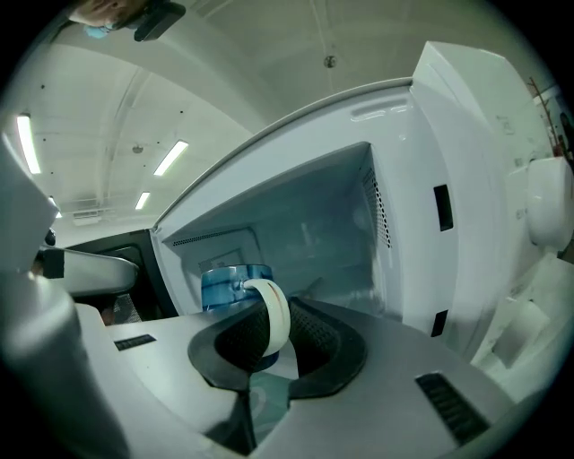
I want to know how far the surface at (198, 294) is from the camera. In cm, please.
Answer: 21.2
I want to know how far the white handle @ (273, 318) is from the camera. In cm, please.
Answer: 9.1
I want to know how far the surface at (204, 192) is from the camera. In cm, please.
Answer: 10.6
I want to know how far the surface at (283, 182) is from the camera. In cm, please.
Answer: 9.5
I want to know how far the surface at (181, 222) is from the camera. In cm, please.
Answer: 13.3
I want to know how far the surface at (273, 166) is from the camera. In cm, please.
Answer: 7.7
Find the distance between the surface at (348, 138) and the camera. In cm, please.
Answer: 5.8
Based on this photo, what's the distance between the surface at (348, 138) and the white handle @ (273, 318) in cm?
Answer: 12.5
